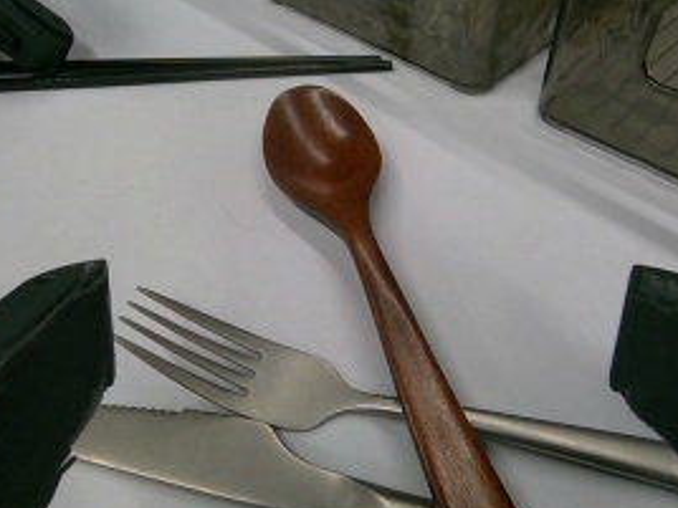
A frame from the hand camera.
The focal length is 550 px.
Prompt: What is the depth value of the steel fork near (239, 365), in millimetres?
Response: 159mm

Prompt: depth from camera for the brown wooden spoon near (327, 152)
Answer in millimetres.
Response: 188mm

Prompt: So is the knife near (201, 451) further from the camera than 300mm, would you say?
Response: no

